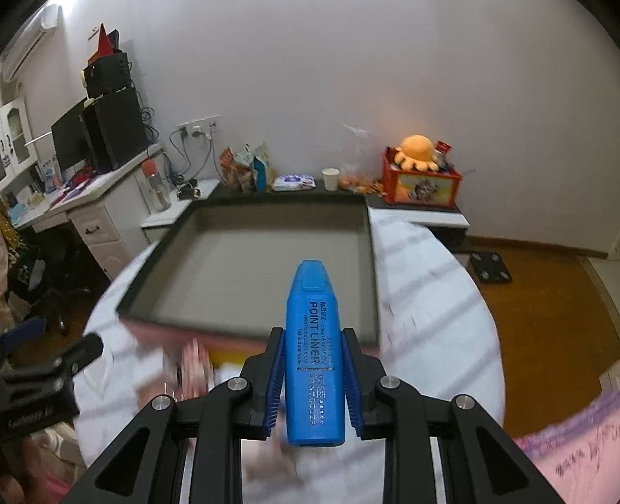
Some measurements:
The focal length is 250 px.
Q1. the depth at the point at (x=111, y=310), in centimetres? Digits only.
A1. 29.0

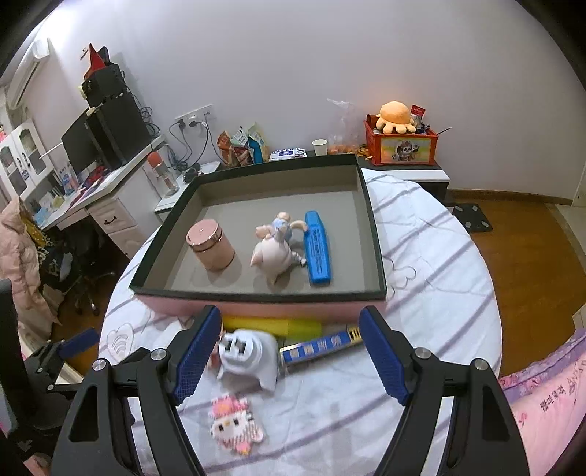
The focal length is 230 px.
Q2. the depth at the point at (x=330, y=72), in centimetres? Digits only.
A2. 80.8

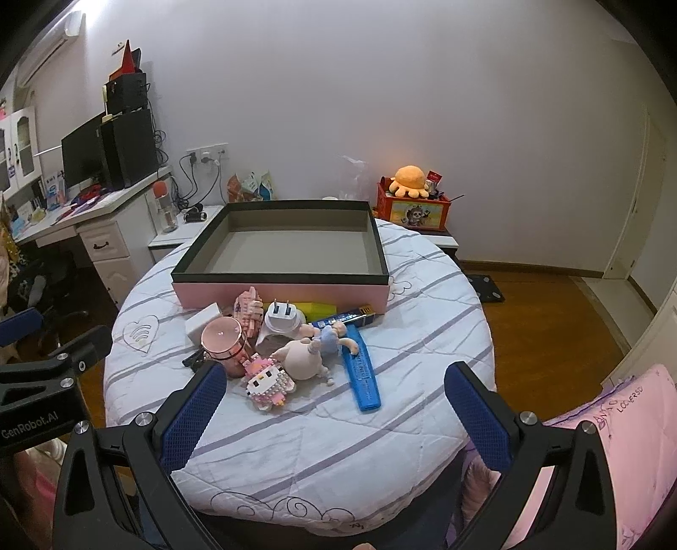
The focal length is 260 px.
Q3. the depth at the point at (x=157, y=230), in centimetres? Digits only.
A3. 109.0

